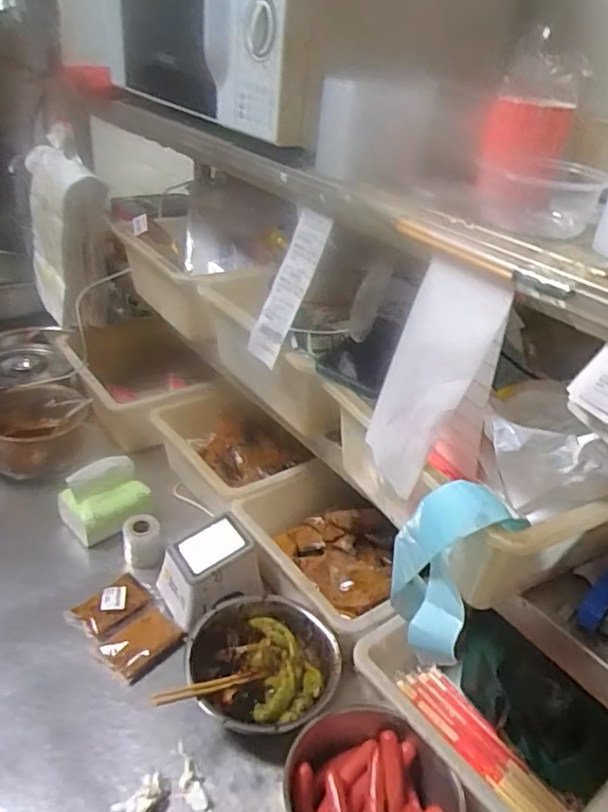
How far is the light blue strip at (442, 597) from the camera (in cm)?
50.5
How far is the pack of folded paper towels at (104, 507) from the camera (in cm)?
96.9
